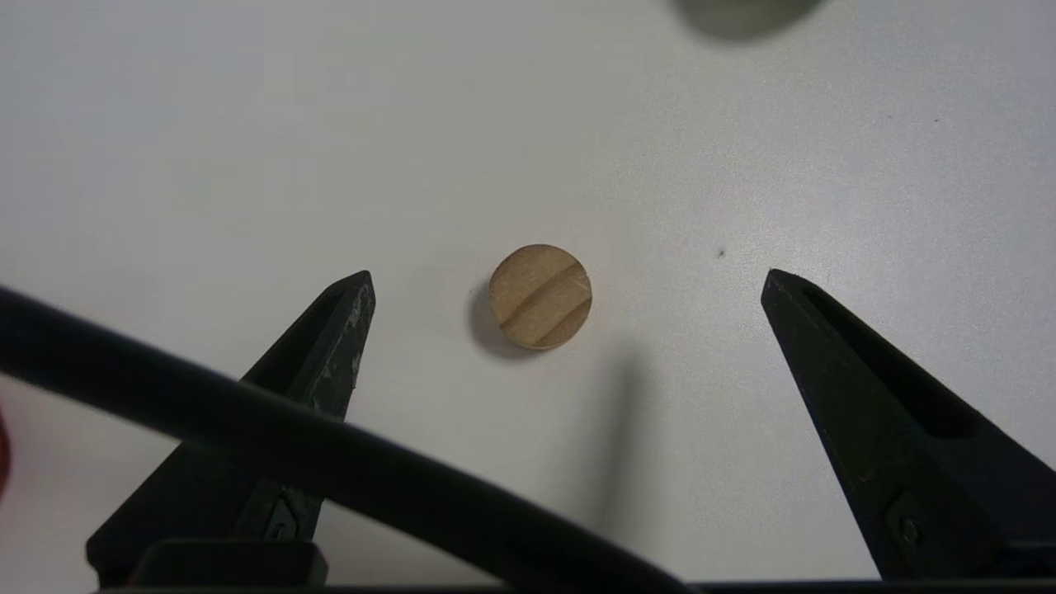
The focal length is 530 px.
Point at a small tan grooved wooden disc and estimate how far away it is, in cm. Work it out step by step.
Location: (540, 283)
Opposite edges: (504, 260), (576, 333)
Size in pixels = √((576 - 504)² + (333 - 260)²) = 103 px
Real size ≈ 3.1 cm
Depth = focal length · real size / size in pixels = 530 · 3.1 / 103 = 16.0 cm
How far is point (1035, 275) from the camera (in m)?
0.18
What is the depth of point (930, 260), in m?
0.18
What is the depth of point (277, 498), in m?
0.07
